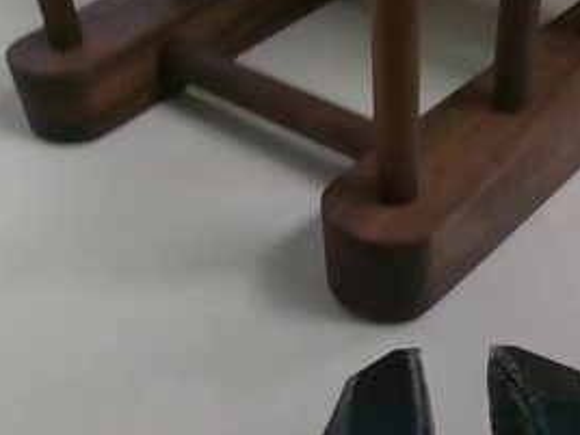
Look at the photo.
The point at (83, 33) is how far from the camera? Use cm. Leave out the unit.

21.5

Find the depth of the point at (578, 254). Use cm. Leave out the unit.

17.2

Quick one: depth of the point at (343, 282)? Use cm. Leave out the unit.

15.6

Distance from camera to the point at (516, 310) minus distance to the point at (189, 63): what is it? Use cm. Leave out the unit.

-5.0

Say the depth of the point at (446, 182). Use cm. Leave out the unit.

15.5

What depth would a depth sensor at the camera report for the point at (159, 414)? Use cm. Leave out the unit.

15.0

